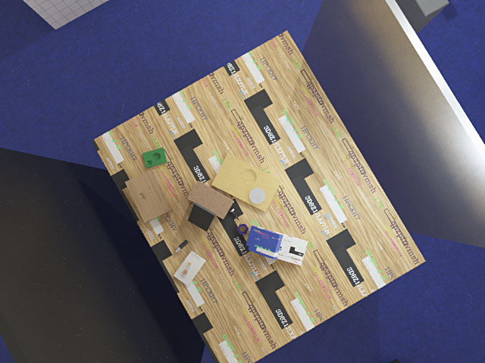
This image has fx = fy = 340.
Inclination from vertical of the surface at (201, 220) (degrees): 37
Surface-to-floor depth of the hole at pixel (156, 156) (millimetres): 7
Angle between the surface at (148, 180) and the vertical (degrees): 90
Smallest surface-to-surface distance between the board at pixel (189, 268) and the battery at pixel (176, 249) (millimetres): 25
